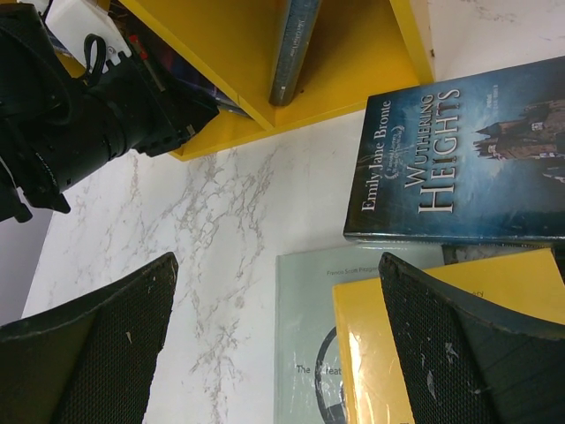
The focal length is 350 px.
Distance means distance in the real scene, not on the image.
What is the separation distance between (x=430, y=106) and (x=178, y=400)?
15.25 inches

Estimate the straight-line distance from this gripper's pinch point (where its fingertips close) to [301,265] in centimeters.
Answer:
17.2

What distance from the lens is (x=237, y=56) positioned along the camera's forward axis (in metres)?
0.356

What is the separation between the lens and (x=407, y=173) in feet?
0.905

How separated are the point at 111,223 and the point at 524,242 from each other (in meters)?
0.549

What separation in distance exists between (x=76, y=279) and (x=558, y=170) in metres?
0.632

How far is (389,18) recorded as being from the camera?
1.206ft

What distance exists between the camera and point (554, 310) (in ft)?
0.655

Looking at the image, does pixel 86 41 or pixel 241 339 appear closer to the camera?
pixel 86 41

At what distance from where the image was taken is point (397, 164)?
28.4cm

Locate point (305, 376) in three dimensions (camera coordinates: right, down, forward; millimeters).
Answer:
(21, 135, 283)

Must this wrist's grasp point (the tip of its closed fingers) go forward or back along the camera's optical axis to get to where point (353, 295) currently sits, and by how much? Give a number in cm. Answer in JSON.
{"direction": "forward", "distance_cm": 11.8}

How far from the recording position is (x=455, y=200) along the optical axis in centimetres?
24.6

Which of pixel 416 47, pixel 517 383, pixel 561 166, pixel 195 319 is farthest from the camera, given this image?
pixel 195 319

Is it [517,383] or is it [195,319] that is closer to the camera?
[517,383]

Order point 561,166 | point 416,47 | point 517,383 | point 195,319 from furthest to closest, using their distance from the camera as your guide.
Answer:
point 195,319
point 416,47
point 561,166
point 517,383

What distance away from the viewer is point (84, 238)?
59.0cm

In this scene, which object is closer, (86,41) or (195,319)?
(86,41)

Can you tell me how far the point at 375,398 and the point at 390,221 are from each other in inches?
4.98

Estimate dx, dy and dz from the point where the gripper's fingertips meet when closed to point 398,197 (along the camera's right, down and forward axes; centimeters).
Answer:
(9.4, -3.3, 12.2)

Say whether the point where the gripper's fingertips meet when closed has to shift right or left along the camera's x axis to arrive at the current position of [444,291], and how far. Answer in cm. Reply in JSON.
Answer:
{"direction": "right", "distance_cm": 4.9}

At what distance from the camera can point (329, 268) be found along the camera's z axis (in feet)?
0.991

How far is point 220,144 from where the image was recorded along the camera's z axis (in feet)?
1.491

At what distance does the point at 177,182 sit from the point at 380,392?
0.379 m

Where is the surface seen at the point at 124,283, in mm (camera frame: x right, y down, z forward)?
(-50, 22, 109)

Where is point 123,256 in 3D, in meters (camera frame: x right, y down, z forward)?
(-0.234, 0.065, 0.510)

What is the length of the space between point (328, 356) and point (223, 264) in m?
0.169
